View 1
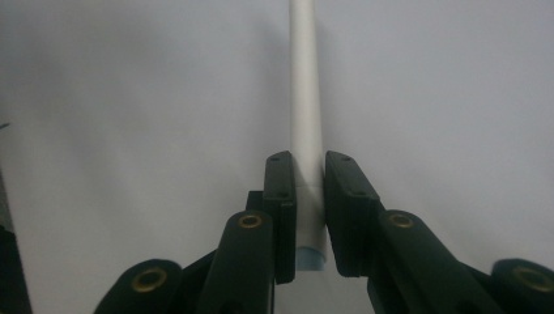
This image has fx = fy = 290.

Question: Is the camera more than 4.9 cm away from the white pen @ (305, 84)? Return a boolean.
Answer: true

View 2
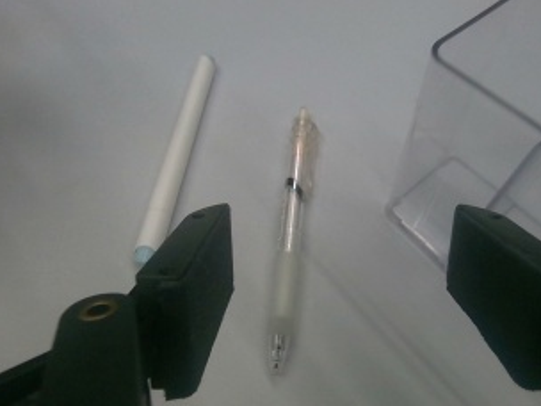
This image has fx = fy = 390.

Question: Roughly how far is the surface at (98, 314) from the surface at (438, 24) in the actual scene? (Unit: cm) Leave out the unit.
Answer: 29.9

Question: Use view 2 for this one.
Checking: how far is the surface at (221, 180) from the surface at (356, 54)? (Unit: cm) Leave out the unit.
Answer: 13.4

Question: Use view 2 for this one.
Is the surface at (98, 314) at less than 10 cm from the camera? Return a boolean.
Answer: true

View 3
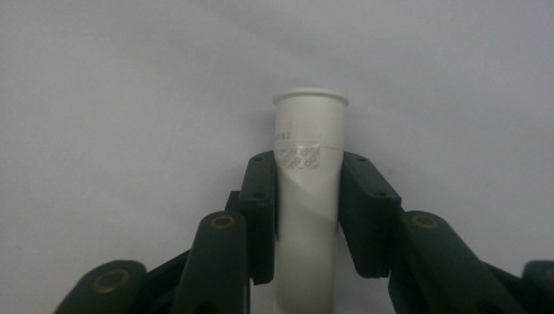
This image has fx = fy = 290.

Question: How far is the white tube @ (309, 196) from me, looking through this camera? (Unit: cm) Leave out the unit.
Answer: 7.4

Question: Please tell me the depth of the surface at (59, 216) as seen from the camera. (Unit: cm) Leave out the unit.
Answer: 10.5

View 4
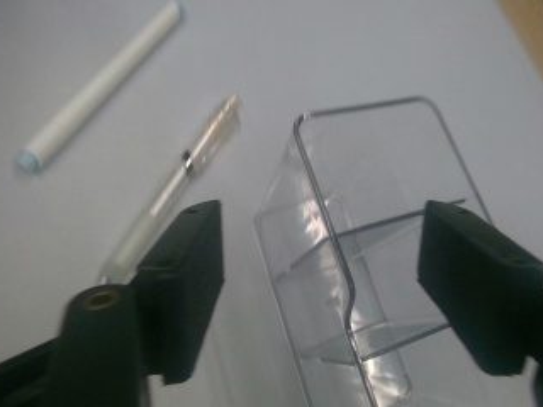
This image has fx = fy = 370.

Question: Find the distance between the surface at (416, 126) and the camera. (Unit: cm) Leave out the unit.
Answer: 27.2

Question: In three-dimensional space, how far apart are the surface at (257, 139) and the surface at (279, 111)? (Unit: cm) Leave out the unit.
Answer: 2.8

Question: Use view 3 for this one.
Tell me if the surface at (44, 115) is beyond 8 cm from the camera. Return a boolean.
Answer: true

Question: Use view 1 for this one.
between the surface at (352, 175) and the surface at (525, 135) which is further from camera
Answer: surface at (525, 135)

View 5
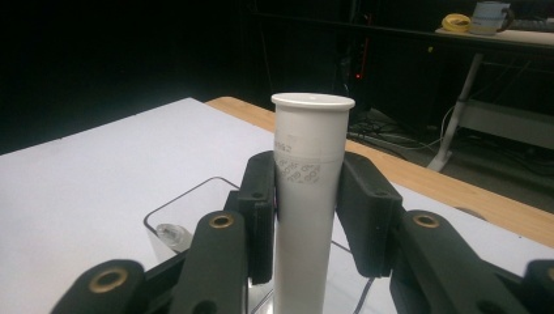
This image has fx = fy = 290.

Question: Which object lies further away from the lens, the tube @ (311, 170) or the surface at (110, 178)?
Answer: surface at (110, 178)

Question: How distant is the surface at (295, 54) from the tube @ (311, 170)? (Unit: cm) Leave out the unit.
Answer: 168.1

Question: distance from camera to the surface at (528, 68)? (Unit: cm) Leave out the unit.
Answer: 139.7

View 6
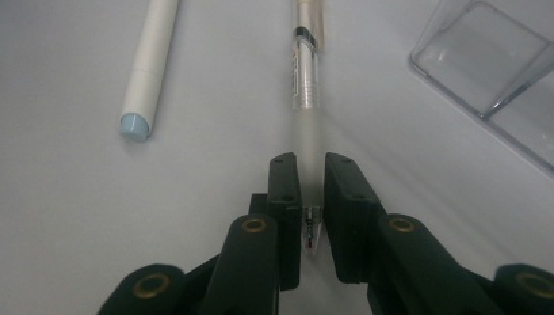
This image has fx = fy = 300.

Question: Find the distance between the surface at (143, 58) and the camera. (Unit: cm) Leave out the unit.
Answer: 13.0

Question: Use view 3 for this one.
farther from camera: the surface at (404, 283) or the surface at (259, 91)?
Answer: surface at (259, 91)

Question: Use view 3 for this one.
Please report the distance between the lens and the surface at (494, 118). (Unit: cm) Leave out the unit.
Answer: 12.1

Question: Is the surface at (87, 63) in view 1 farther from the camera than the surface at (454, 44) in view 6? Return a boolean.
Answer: true

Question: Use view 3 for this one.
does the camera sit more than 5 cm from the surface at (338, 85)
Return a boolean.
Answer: true

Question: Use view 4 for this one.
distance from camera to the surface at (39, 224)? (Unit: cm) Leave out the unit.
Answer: 19.6

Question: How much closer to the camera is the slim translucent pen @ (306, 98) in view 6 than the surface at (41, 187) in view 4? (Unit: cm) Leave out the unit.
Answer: 9.3

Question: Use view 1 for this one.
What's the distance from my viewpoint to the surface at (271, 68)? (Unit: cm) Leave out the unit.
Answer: 16.7

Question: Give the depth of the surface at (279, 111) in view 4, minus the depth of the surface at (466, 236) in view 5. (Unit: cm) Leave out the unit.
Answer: -4.7

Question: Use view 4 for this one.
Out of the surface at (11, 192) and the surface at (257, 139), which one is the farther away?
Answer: surface at (257, 139)

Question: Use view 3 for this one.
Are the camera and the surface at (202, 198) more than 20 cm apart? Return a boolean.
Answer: false

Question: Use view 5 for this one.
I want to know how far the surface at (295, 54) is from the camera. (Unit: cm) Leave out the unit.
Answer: 164.4

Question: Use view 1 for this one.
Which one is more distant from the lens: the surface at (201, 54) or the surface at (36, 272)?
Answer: surface at (201, 54)

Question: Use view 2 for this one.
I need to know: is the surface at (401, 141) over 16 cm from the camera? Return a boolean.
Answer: true

